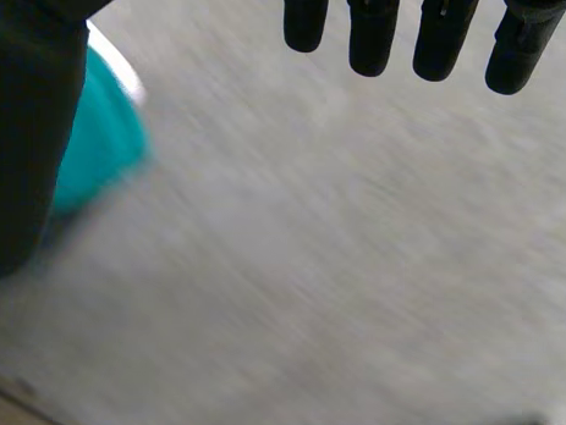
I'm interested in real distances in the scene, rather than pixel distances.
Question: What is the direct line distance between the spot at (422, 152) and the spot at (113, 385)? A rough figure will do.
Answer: roughly 691 millimetres

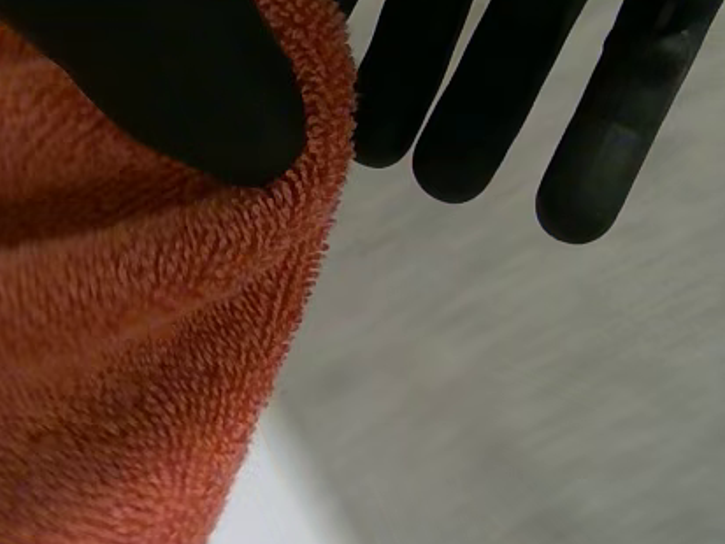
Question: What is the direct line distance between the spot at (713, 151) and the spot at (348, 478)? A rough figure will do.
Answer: roughly 395 millimetres

